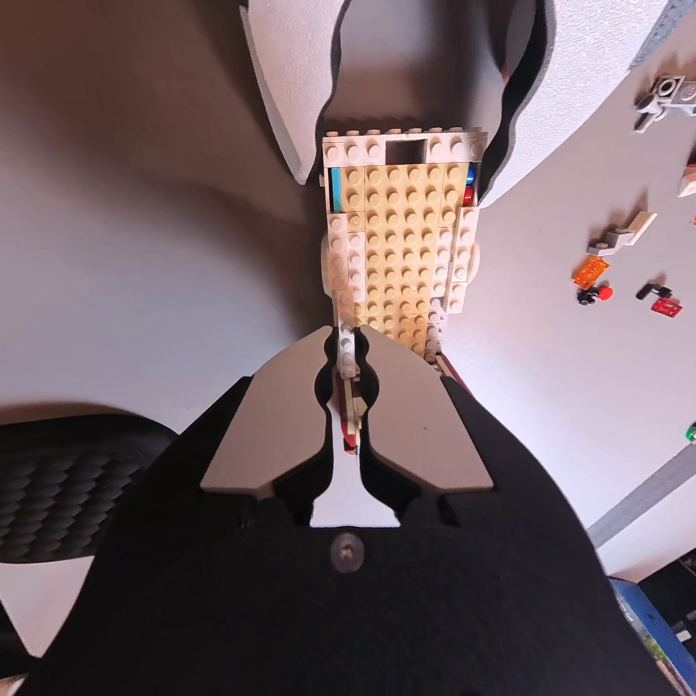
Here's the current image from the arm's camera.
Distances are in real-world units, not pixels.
> Please give distance of the spot at [688, 247] from the spot at [570, 294]. A rough figure will do. Spell it out.
Six centimetres
> Is the spot at [382, 216] more than 30 centimetres from where the picture was taken? Answer yes or no.
No
> Verify: the spot at [655, 56] has smaller depth from the camera than the spot at [608, 511]. Answer yes or no.
Yes
> Camera distance of the spot at [688, 247]? A rough figure will do. Spell it out.
Sixteen centimetres
> Work out how far the spot at [207, 365] is from the camera's viewpoint. A rough figure will do. Spell it out.
Seventeen centimetres
